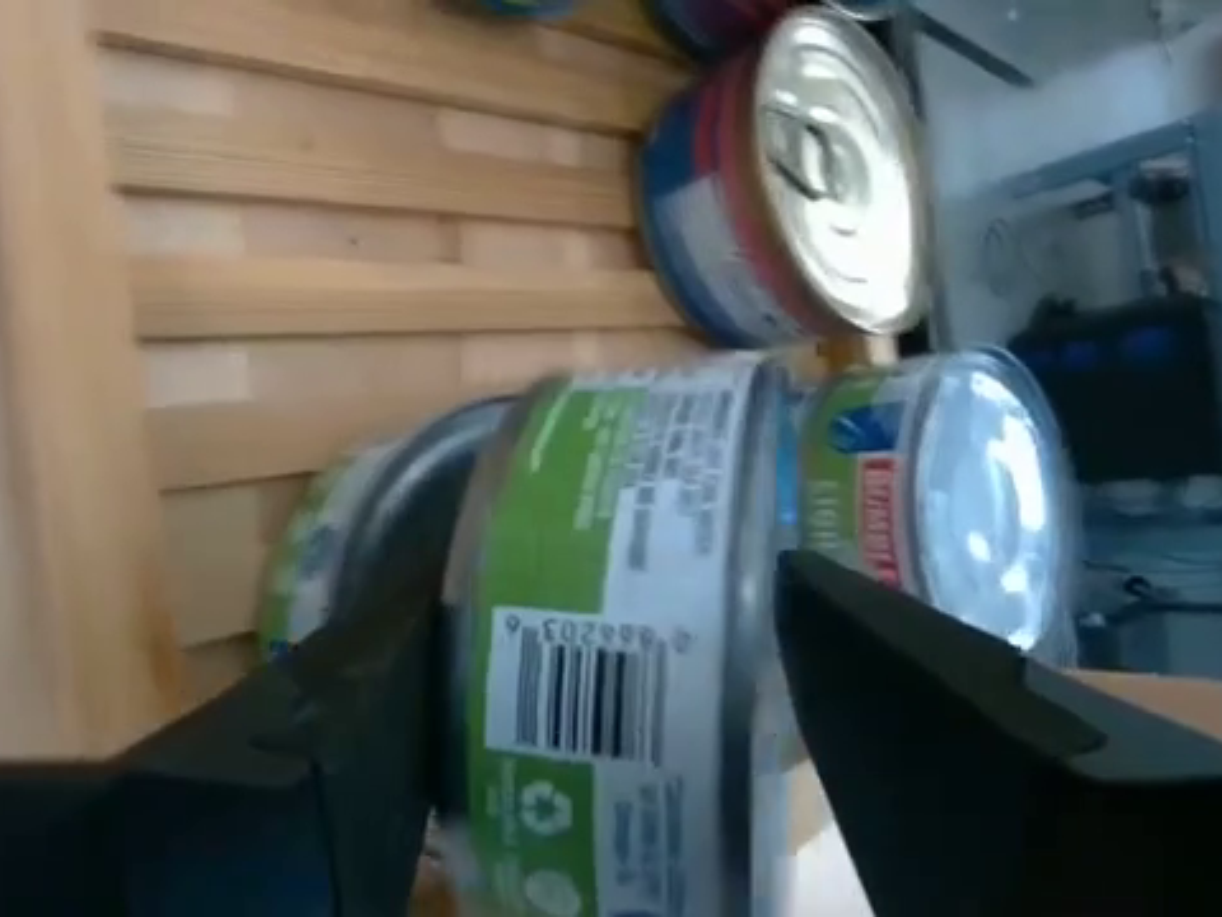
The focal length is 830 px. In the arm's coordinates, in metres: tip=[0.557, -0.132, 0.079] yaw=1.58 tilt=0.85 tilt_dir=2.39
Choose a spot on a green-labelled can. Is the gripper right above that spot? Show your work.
Green-labelled can: pixel (609, 673)
Going straight down, the gripper lands at: (352, 614)
Error right in the picture ≈ -0.016 m, after correcting for the viewing angle (in raw pixels, the point is right of the landing spot)
Error up in the picture ≈ -0.008 m
Picture right, in the arm's axes = (cos(yaw), sin(yaw)) = (cos(1.58), sin(1.58)) = (-0.009, 1.000)
Picture up, in the arm's axes = (-sin(yaw), cos(yaw)) = (-1.000, -0.009)
Move = error right × picture right + error up × picture up = -0.016 × (-0.009, 1.000) + (-0.008) × (-1.000, -0.009) = (0.008, -0.016) m
Target = tip + move = (0.557, -0.132) + (0.008, -0.016) = (0.565, -0.148) m
Length of the move = √(0.008² + (-0.016)²) = 0.018 m
Lined up (within 0.02 m)? 0.018 < 0.02, so yes
